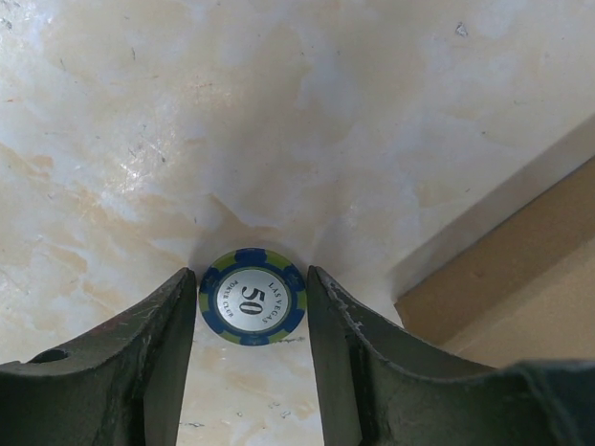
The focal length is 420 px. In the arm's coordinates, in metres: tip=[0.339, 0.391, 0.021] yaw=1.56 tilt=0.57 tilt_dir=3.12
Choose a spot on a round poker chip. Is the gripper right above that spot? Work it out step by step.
Round poker chip: at (252, 283)
Spot straight below the gripper: (251, 276)
Error right in the picture ≈ 0.000 m
Error up in the picture ≈ -0.002 m
Picture right, in the arm's axes = (cos(yaw), sin(yaw)) = (cos(1.56), sin(1.56)) = (0.011, 1.000)
Picture up, in the arm's axes = (-sin(yaw), cos(yaw)) = (-1.000, 0.011)
Move = error right × picture right + error up × picture up = 0.000 × (0.011, 1.000) + (-0.002) × (-1.000, 0.011) = (0.002, 0.000) m
New position = tip + move = (0.339, 0.391) + (0.002, 0.000) = (0.341, 0.391) m
Length of the move = √(0.002² + 0.000²) = 0.002 m
Lined up (within 0.02 m)? 0.002 < 0.02, so yes
